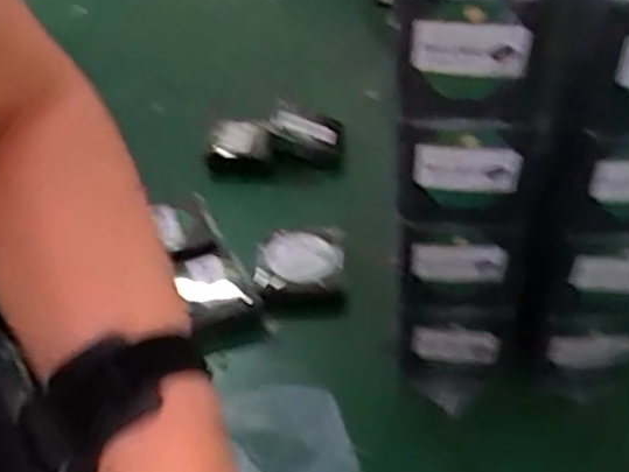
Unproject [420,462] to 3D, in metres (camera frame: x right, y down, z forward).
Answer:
(0.183, 0.390, 1.247)

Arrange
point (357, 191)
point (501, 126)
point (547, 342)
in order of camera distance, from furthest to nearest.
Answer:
1. point (357, 191)
2. point (547, 342)
3. point (501, 126)

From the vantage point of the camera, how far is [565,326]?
122.2 cm

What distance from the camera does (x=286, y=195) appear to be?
2030 millimetres

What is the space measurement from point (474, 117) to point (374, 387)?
2.100ft

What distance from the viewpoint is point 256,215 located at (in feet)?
6.742

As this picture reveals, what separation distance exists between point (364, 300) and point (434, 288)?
29.6 cm

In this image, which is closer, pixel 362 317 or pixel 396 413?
pixel 396 413

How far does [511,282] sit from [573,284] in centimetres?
9.6

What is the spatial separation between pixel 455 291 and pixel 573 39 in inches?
19.37

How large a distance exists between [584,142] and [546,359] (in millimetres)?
455

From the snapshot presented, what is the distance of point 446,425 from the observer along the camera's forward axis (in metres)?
1.290

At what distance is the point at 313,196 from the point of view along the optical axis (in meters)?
2.000

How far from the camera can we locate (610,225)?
1.064 metres

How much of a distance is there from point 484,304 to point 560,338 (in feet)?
0.480

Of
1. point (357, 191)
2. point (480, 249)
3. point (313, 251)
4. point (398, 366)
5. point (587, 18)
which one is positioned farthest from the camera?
point (357, 191)

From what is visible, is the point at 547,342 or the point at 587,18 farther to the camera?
the point at 547,342

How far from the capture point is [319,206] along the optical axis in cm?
199.1

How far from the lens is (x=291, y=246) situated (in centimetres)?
164.2

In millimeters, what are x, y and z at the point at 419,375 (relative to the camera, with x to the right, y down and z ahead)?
(208, 277, 1425)

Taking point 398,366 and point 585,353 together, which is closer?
point 585,353

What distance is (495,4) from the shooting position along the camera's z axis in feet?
2.924

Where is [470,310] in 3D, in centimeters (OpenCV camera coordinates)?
(27.2, 13.0, 125.2)
